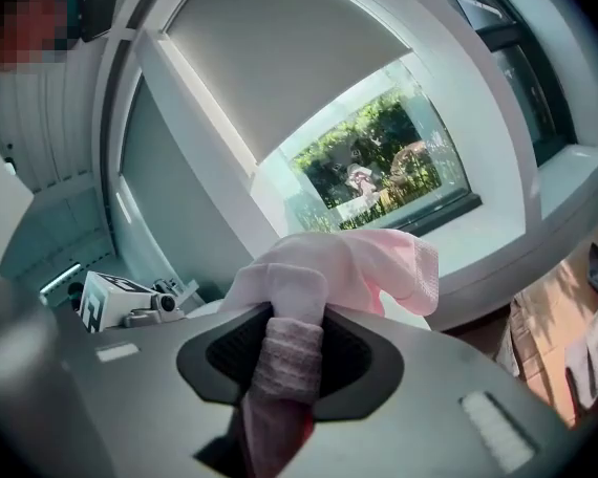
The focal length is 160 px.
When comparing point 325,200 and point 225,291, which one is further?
point 225,291

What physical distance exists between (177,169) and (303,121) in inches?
35.72

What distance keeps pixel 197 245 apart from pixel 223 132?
91.4 cm

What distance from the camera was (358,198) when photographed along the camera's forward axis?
78.2 centimetres

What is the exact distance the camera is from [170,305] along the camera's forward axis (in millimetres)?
136

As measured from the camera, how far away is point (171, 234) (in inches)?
48.69

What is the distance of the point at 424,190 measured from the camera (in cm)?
64.3

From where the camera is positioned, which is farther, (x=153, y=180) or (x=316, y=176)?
(x=153, y=180)

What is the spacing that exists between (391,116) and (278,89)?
1.665 feet

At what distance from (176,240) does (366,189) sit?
1.58 meters

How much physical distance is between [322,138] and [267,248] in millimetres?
591

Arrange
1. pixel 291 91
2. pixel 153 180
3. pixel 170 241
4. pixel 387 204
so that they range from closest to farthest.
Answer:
pixel 291 91 → pixel 387 204 → pixel 153 180 → pixel 170 241

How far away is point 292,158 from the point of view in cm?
79.1

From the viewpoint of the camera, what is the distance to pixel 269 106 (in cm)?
50.5

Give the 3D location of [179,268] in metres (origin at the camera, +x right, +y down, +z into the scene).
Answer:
(-1.315, 0.357, 1.498)

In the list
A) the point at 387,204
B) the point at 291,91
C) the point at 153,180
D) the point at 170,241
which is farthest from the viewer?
the point at 170,241

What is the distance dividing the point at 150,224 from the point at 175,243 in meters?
0.55

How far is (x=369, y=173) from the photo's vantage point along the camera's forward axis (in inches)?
27.47

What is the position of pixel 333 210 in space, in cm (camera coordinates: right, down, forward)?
(19.2, -16.0, 86.3)

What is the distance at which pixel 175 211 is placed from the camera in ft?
3.43

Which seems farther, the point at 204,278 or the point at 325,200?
the point at 204,278

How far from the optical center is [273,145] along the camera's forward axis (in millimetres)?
584

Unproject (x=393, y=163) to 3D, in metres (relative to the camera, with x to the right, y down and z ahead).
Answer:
(0.454, -0.351, 0.634)
